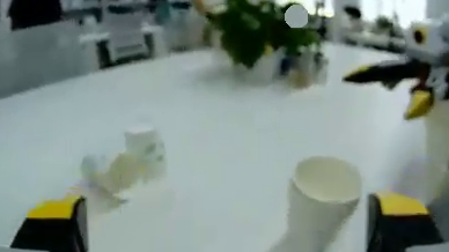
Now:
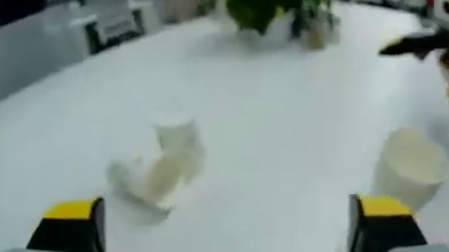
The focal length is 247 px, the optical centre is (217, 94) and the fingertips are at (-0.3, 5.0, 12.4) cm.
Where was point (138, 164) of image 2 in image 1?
[103, 160]
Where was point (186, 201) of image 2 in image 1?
[140, 197]
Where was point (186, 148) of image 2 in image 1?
[148, 152]
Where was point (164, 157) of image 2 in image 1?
[125, 156]
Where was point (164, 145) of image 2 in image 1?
[129, 147]
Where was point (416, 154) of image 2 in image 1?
[327, 175]
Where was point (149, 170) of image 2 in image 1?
[111, 165]
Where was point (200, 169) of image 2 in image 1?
[160, 173]
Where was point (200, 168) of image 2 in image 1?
[160, 172]
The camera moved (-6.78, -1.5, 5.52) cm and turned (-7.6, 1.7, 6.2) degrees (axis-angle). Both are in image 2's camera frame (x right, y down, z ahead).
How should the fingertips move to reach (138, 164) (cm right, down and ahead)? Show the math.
Match in image 1: (103, 160)
Lens distortion: too large to triangulate
Estimated depth ≈ 25.3 cm
Right of the camera ≈ -8.7 cm
Down from the camera ≈ 7.7 cm
From the fingertips = (right, down, depth) - fingertips = (-8.7, 7.7, 25.3) - (-0.3, 5.0, 12.4) = (-8.4, 2.7, 12.9) cm
Is that point where the fingertips would close? no
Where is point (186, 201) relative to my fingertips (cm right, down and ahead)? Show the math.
Match in image 1: (140, 197)
Lens distortion: too large to triangulate
Estimated depth ≈ 28.3 cm
Right of the camera ≈ -3.8 cm
Down from the camera ≈ 13.2 cm
From the fingertips = (right, down, depth) - fingertips = (-3.8, 13.2, 28.3) - (-0.3, 5.0, 12.4) = (-3.5, 8.2, 15.9) cm
Is that point where the fingertips would close? no
